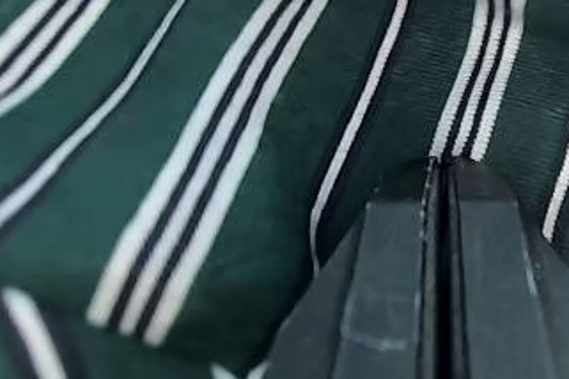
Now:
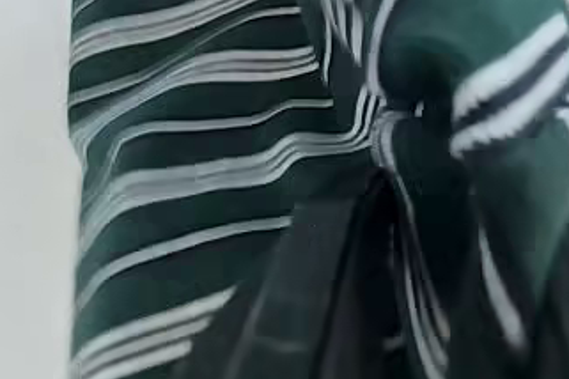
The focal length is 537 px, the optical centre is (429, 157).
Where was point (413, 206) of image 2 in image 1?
on the gripper
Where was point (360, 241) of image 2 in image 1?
on the gripper
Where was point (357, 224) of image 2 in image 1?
on the gripper
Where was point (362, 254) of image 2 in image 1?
on the gripper
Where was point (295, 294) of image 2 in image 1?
on the gripper
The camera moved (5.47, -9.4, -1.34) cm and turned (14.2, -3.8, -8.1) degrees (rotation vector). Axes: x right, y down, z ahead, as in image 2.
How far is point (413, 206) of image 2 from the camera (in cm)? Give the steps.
Match in image 1: it moves with the camera, so can't triangulate
Depth ≈ 7.8 cm
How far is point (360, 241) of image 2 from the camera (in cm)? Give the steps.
Match in image 1: it moves with the camera, so can't triangulate
Depth ≈ 7.0 cm
